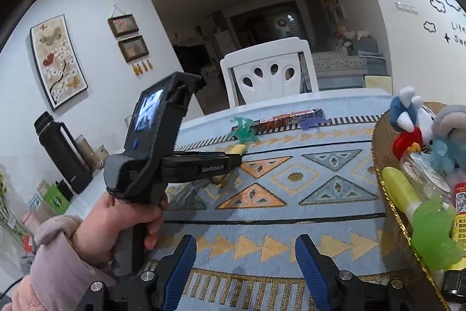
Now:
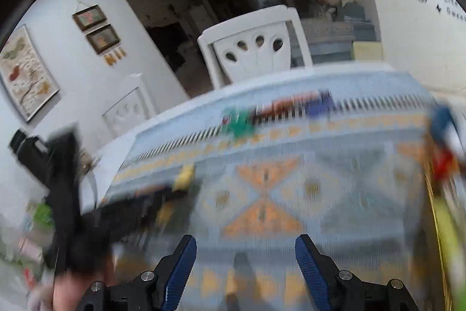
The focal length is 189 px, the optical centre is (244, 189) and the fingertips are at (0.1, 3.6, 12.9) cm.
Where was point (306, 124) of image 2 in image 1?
[299, 133]
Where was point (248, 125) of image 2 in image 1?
[252, 133]
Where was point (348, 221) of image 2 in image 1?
[322, 200]
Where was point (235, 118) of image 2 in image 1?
[241, 127]
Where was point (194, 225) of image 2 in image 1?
[195, 202]
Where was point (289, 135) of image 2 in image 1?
[284, 141]
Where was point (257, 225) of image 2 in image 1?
[247, 202]
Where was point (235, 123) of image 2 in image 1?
[240, 130]
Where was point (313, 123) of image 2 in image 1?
[305, 133]
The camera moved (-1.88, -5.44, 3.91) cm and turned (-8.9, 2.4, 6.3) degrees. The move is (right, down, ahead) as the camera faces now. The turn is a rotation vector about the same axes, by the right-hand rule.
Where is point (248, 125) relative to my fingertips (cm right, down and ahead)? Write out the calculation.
Match in image 1: (252, 133)
Lens distortion: small
Corrected for the turn = (252, 133) rotated by (8.9, -2.4, -6.3) degrees = (236, 99)
Disparity in y = 99 − 125 = -26 px
Pixels from centre = 99 − 189 = -90 px
Depth = (focal length × move down − pixels from centre × move ahead) ÷ disparity = (189 × (-5.44) − (-90) × 3.91) ÷ (-26) = (-1028.16 − (-351.9)) ÷ (-26) = -676.26 ÷ (-26) = 26.0 cm
Right of the camera ≈ 0.7 cm
Down from the camera ≈ -9.3 cm
Offset = (right, down, depth) − fingertips = (0.7, -9.3, 26.0) − (0.1, 3.6, 12.9) = (0.6, -12.9, 13.1) cm
Between the fingers? no
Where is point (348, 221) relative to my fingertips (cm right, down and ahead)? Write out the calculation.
Match in image 1: (322, 200)
Lens distortion: too large to triangulate
Depth ≈ 14.8 cm
Right of the camera ≈ 9.2 cm
Down from the camera ≈ 2.8 cm
Offset = (right, down, depth) − fingertips = (9.2, 2.8, 14.8) − (0.1, 3.6, 12.9) = (9.1, -0.8, 1.9) cm
Between the fingers? no
